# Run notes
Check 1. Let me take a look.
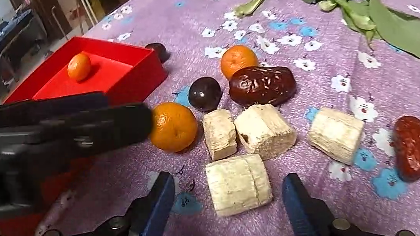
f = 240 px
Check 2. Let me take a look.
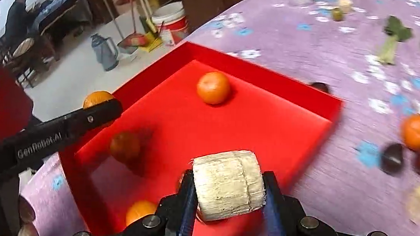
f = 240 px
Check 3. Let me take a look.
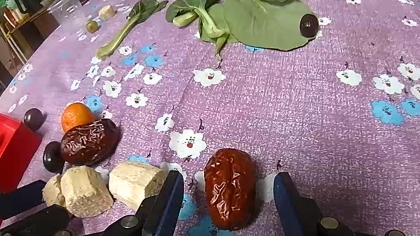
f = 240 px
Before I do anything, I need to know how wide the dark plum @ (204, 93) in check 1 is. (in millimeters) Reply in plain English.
The true width of the dark plum @ (204, 93) in check 1 is 27 mm.

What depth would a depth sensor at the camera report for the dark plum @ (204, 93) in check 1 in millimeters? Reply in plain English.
The dark plum @ (204, 93) in check 1 has a depth from the camera of 184 mm.

